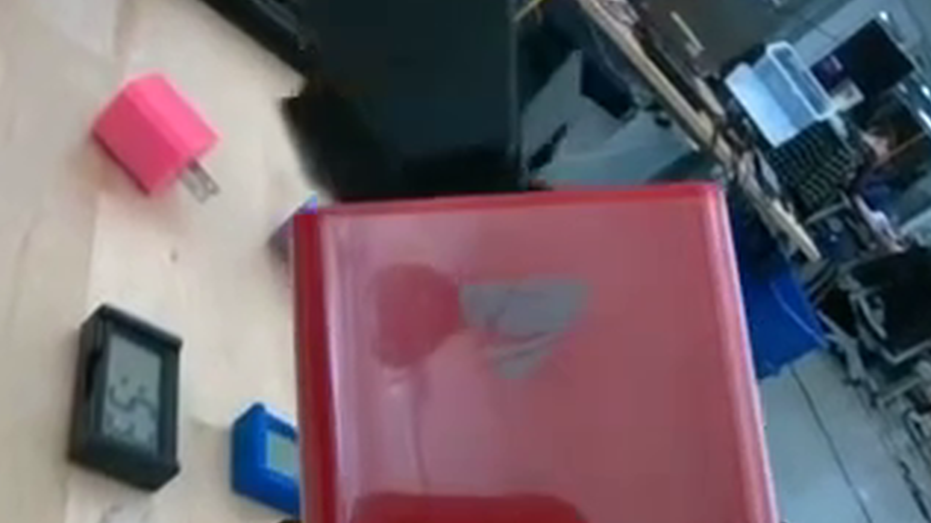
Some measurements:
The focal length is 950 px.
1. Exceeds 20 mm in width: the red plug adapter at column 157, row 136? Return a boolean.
true
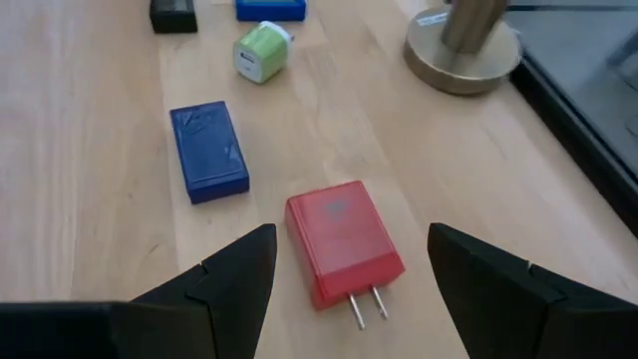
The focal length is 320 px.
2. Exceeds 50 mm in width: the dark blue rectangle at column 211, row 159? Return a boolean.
false
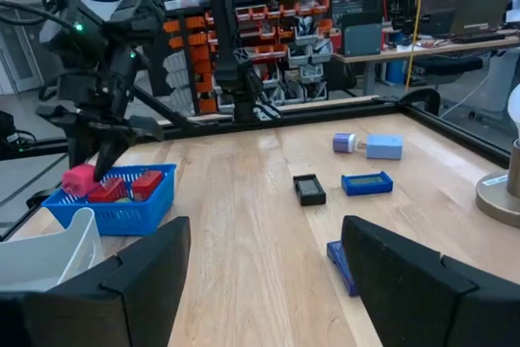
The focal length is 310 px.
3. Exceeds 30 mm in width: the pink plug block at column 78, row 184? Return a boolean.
true
